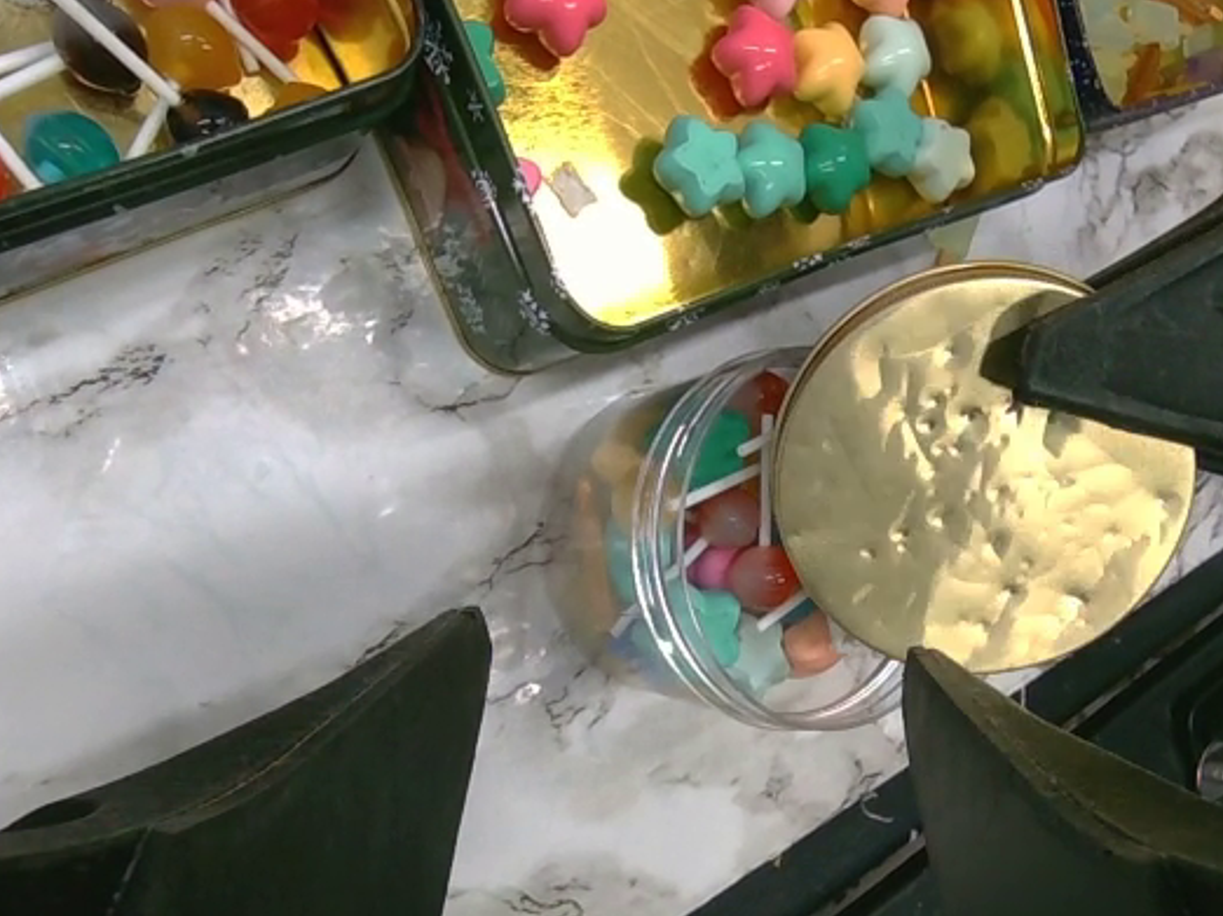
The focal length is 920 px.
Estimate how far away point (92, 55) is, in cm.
15.6
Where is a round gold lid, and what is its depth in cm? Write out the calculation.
Pixel: (982, 500)
Endpoints: (857, 307), (1079, 645)
Size in pixels = sqrt((1079 - 857)^2 + (645 - 307)^2) = 404 px
Physical size ≈ 8.0 cm
Distance = focal length * physical size / size in pixels = 920 * 8.0 / 404 = 18.2 cm
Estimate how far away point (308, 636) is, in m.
0.194
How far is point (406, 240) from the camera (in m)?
0.203
